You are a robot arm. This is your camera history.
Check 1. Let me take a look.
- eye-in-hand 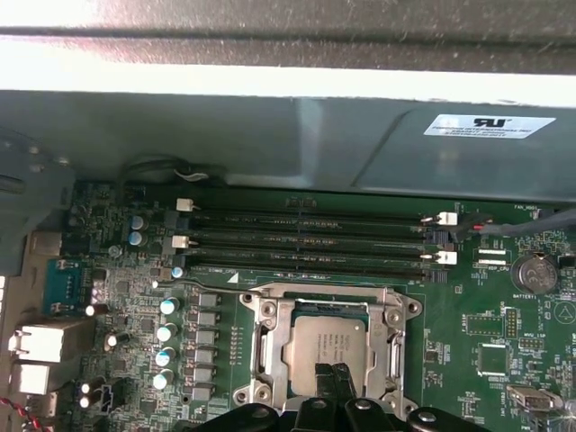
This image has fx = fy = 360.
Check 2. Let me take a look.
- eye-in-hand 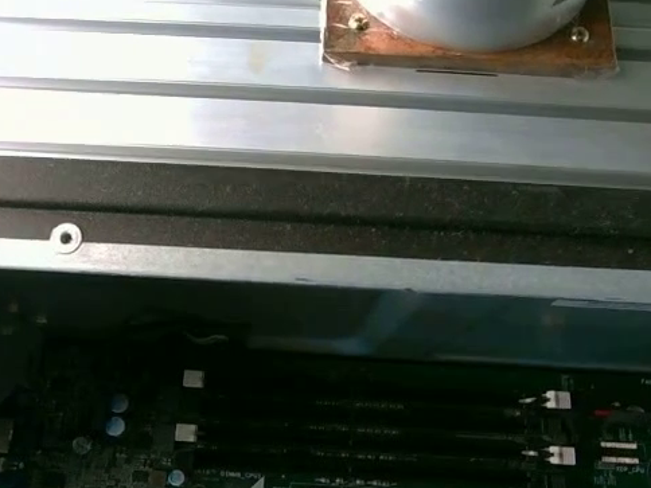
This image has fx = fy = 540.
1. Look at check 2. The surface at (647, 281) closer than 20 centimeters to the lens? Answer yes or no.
Yes.
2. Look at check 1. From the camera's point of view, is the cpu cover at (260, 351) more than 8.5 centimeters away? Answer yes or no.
Yes.
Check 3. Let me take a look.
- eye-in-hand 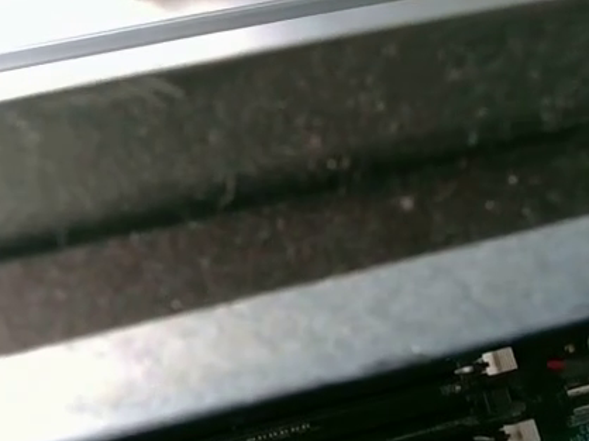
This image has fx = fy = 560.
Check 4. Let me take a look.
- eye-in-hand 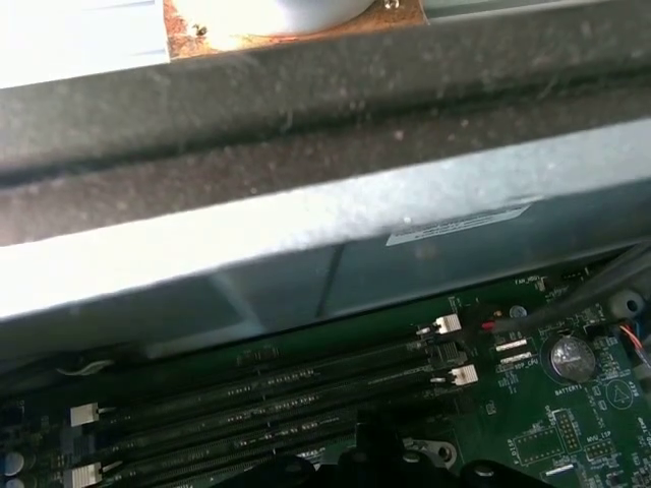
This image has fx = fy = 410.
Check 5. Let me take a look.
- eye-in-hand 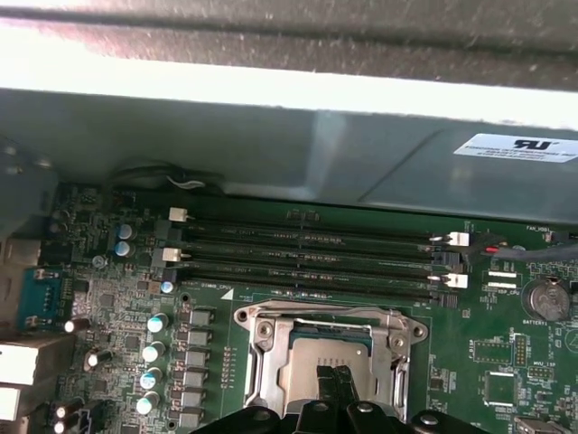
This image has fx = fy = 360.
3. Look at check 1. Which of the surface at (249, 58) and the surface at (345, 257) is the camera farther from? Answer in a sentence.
It would be the surface at (345, 257).
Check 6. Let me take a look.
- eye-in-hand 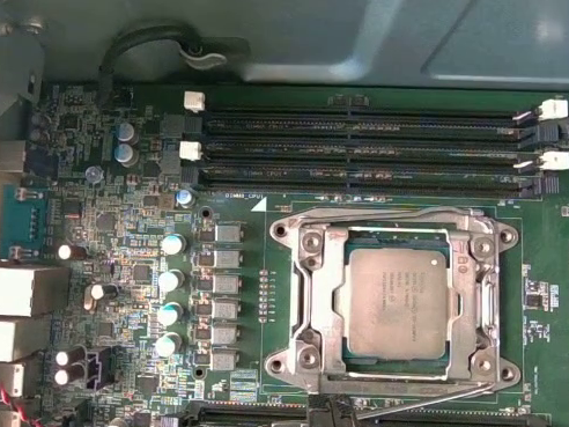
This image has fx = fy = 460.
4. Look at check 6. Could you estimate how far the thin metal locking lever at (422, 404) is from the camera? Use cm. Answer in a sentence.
The camera is 18.6 centimeters from the thin metal locking lever at (422, 404).
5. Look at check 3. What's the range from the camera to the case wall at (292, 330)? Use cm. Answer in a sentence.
The case wall at (292, 330) sits about 2.9 centimeters away.
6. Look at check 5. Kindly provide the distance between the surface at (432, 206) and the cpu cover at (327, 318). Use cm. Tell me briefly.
Just about 7.9 centimeters.
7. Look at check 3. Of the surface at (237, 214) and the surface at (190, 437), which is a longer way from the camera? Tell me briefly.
Probably the surface at (190, 437).
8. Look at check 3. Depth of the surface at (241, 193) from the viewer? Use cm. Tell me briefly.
About 3.0 centimeters.
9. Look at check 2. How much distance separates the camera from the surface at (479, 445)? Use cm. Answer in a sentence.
The depth is 21.3 centimeters.
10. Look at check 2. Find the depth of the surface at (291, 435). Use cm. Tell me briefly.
21.1 centimeters or so.
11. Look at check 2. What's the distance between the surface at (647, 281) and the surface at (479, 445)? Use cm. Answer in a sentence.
It comes to 15.0 centimeters.
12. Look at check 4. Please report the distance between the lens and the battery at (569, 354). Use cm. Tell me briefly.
17.4 centimeters.
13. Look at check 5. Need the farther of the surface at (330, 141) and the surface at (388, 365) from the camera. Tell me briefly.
Probably the surface at (388, 365).
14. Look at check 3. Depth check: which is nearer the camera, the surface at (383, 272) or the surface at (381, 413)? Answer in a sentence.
It looks like the surface at (383, 272) is nearer.
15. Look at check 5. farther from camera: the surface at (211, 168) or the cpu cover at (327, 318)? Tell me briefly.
the cpu cover at (327, 318)
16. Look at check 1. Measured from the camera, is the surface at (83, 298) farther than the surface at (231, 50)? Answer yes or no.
Yes.
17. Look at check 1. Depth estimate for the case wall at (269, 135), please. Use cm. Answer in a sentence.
The camera is 13.4 centimeters from the case wall at (269, 135).
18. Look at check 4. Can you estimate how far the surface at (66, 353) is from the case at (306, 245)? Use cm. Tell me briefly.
About 14.0 centimeters, straight-line.
